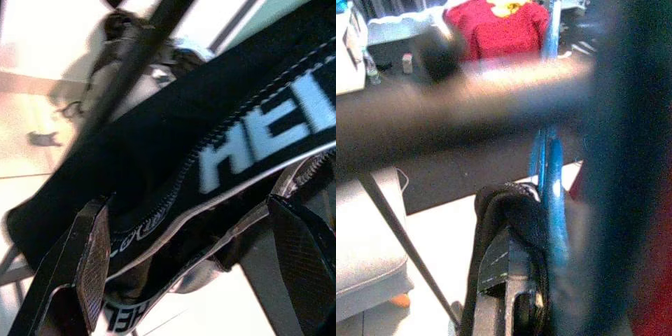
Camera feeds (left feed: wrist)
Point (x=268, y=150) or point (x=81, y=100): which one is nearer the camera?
point (x=268, y=150)
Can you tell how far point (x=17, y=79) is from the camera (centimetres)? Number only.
86.9
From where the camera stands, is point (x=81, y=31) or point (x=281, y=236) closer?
point (x=281, y=236)
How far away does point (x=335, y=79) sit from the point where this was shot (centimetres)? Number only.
8.0
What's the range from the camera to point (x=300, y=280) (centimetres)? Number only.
8.5
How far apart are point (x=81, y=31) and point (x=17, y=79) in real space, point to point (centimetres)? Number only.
25.8
